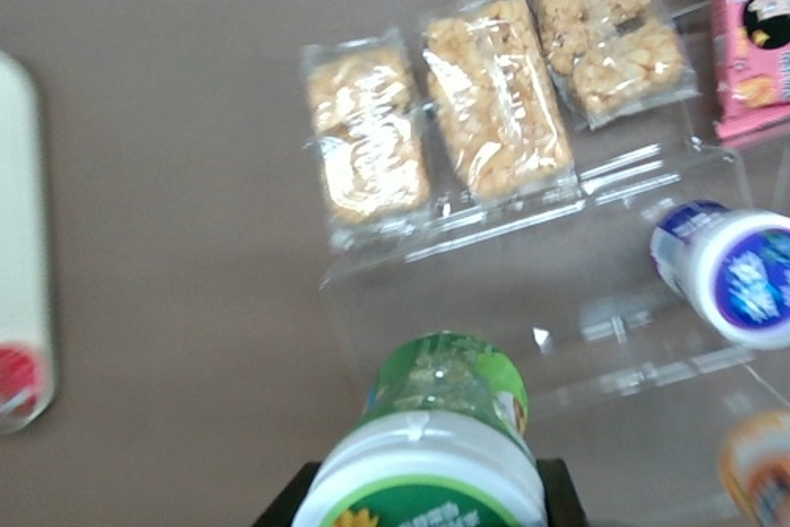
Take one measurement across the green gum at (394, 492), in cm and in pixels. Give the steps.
True span ~ 4.6 cm
Edges: (309, 492), (543, 492)
Apparent span = 543 - 309 = 234 px
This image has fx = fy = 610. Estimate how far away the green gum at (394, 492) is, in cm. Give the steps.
Distance = focal length * true span / apparent span = 610 * 4.6 / 234 = 12.0 cm
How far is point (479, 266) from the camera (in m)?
0.421
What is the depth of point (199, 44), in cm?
40.0
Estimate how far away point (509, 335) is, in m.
0.430
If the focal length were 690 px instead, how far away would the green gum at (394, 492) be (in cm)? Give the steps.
Distance = focal length * true span / apparent span = 690 * 4.6 / 234 = 13.6 cm
